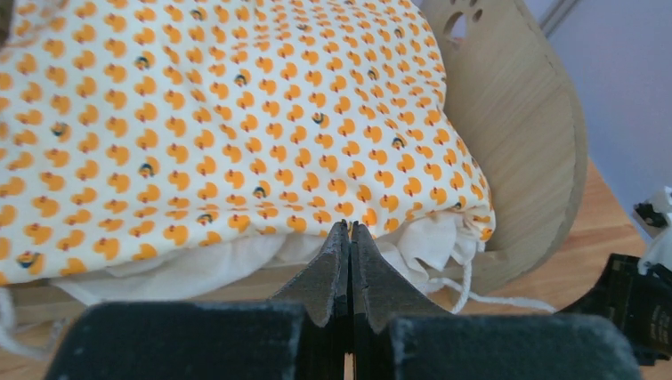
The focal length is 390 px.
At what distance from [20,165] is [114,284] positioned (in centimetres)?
11.1

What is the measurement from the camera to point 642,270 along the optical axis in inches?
13.27

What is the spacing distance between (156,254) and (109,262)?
29 millimetres

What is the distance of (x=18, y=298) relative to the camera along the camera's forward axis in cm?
26.0

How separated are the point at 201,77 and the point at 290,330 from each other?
0.358m

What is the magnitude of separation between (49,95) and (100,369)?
355mm

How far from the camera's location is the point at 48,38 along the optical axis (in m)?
0.309

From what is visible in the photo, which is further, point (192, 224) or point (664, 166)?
point (664, 166)

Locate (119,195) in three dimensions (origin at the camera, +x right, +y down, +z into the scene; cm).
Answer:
(-16.6, 0.4, 30.2)

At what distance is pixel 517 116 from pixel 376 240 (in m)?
0.180

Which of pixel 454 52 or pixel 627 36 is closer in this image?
pixel 454 52

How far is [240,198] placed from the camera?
32.6 cm

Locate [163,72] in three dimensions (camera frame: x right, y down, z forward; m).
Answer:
(-0.142, -0.097, 0.321)

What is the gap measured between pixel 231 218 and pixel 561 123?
276mm

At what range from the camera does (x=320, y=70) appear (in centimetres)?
36.0

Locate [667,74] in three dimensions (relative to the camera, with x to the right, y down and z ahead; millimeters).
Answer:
(542, -189, 592)

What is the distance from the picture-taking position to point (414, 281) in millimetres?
322

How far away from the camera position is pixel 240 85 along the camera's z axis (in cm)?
35.9

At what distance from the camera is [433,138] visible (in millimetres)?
349

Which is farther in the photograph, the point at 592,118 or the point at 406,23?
the point at 592,118

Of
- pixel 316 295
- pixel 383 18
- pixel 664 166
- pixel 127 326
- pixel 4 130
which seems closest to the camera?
pixel 127 326

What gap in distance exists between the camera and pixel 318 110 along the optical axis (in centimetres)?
35.0

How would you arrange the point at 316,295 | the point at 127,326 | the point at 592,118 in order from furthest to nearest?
the point at 592,118 → the point at 316,295 → the point at 127,326
